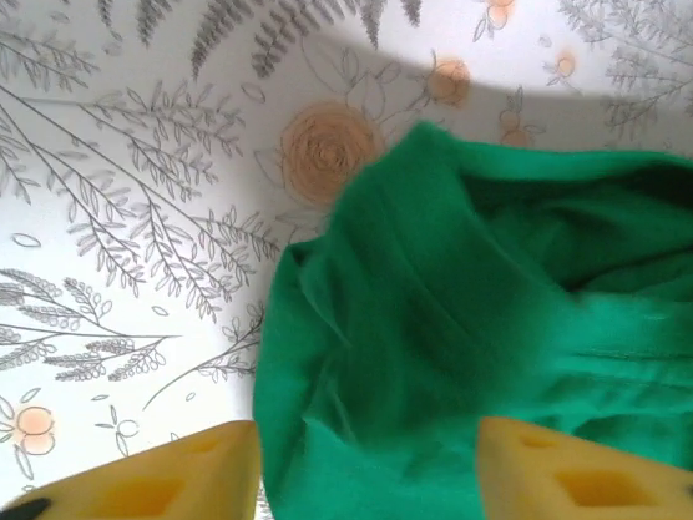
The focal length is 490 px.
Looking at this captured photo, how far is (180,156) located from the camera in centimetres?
16.9

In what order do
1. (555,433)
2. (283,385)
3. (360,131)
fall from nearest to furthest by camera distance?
(555,433), (283,385), (360,131)

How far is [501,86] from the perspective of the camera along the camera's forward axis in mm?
201

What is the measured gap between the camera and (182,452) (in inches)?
3.08

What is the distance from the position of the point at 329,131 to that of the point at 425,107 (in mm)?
41

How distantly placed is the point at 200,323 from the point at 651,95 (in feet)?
0.74

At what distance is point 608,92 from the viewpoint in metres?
0.22

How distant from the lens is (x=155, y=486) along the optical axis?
7.2 centimetres

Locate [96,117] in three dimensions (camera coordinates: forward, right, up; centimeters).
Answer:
(16.1, -8.2, 4.7)

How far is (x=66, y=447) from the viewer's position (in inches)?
6.67

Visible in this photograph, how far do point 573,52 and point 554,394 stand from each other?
0.488 ft

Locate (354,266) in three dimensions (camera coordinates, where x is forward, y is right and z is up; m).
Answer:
(0.148, 0.003, -0.002)

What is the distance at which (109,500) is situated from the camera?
0.07 metres

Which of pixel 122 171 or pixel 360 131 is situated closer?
pixel 122 171

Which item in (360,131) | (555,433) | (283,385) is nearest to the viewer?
(555,433)

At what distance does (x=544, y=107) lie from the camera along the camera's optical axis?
0.21 meters

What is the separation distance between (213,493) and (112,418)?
0.407ft

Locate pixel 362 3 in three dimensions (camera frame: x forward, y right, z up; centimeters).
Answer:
(18.1, 0.6, 9.6)

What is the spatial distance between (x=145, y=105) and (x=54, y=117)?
0.03 m

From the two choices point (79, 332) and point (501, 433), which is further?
point (79, 332)

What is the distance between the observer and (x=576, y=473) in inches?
2.75

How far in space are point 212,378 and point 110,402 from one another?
0.116 feet

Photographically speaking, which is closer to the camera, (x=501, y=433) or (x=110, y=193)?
(x=501, y=433)
